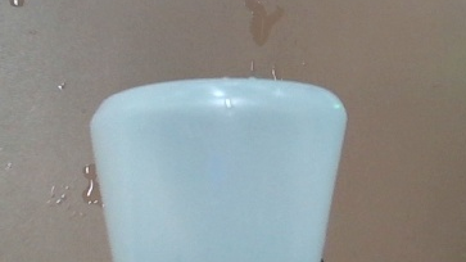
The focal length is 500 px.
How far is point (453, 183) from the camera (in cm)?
42.0
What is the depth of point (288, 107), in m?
0.110
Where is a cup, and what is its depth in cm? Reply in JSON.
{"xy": [217, 168], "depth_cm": 10.5}
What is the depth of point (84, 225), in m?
0.301
